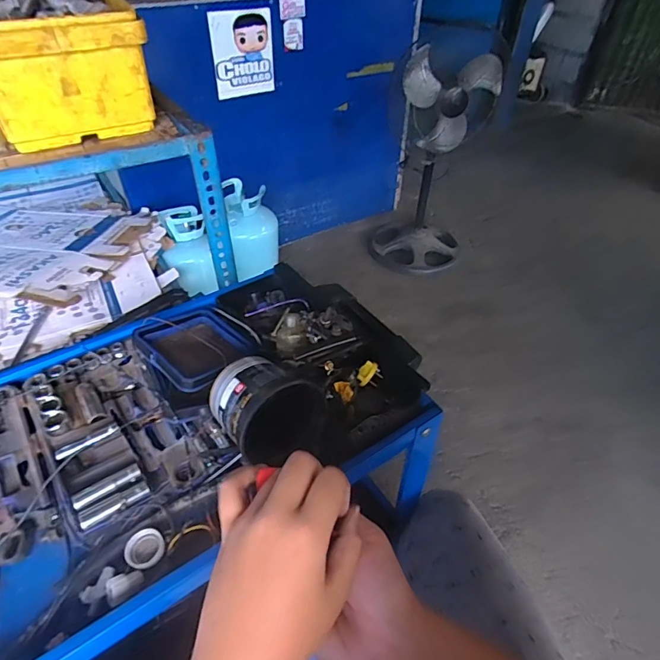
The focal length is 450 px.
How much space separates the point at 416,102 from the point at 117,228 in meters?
1.016

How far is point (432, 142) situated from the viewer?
1.548 meters

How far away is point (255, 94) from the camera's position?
4.795 ft

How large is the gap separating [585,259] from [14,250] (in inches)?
74.88

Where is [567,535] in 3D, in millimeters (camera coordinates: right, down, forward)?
(610, 528, 1147)

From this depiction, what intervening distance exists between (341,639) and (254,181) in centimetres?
159.7

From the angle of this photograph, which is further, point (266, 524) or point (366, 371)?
point (366, 371)

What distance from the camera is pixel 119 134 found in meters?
0.561

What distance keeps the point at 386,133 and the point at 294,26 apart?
0.527 m

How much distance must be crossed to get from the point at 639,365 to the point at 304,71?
1.598 m

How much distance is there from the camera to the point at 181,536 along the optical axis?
0.426 m

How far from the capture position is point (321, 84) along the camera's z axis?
60.74 inches

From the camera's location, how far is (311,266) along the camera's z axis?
6.084 ft

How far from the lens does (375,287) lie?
1.783m

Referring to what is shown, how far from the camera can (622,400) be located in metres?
1.641

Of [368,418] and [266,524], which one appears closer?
[266,524]

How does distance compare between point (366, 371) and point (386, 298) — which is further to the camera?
point (386, 298)

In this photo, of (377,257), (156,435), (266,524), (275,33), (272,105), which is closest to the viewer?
(266,524)

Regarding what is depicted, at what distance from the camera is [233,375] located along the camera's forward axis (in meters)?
0.464

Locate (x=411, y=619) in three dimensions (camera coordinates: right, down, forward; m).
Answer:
(0.054, 0.191, 0.295)

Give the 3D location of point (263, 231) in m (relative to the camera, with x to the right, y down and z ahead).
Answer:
(-0.234, -0.347, 1.567)

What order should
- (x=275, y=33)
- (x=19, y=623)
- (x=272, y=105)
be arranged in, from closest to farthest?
(x=19, y=623)
(x=275, y=33)
(x=272, y=105)

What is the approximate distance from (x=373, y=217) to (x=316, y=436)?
170.2 centimetres
